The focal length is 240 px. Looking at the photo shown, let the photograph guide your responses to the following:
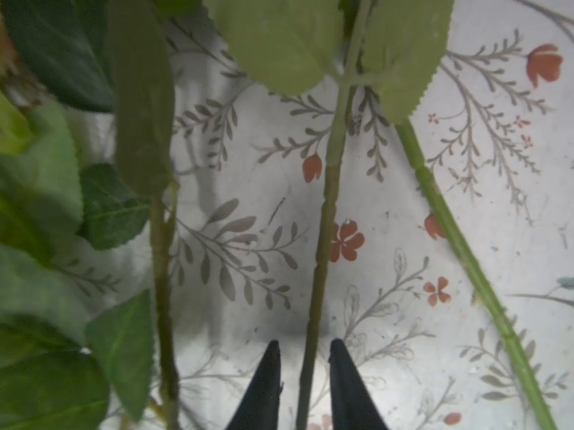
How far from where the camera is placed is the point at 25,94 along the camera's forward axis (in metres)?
0.099

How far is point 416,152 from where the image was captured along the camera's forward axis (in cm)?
9.5

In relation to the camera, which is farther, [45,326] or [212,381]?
[212,381]

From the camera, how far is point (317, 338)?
0.340ft

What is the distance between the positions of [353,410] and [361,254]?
0.170 ft

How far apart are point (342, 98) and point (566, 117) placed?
0.094 m

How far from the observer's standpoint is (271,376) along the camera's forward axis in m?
0.074

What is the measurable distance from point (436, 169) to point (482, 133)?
0.92 inches

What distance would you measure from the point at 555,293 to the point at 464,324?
0.042 meters

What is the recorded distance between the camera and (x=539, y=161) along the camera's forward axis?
0.309 ft

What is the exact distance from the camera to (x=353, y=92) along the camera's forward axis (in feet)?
0.312

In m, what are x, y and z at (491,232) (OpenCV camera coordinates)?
(0.087, 0.007, 0.097)

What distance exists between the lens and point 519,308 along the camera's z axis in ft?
0.325

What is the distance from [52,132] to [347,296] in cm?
12.2

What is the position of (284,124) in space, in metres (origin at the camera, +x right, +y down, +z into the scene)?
(-0.001, -0.034, 0.097)

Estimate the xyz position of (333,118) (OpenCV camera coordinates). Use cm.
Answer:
(1.9, -3.6, 9.6)

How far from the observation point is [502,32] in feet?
0.299

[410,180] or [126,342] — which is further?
[410,180]

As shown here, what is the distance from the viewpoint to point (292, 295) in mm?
103

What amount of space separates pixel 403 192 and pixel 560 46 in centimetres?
8.3

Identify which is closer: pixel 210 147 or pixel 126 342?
pixel 126 342
